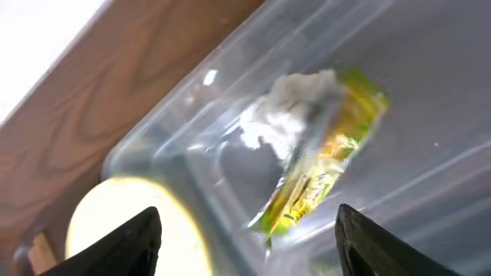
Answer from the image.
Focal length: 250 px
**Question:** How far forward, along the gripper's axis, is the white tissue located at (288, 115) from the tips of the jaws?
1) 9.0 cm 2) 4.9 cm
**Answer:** 1)

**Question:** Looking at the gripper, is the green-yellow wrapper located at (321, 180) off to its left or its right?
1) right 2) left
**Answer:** 1)

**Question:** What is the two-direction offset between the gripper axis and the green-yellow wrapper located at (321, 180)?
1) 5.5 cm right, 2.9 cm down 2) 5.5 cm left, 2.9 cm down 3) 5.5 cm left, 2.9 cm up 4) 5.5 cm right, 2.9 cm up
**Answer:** 1)

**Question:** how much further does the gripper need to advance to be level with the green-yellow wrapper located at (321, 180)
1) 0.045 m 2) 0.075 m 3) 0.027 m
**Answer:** 2)

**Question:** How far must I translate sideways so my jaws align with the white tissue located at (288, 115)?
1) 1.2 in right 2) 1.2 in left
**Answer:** 1)

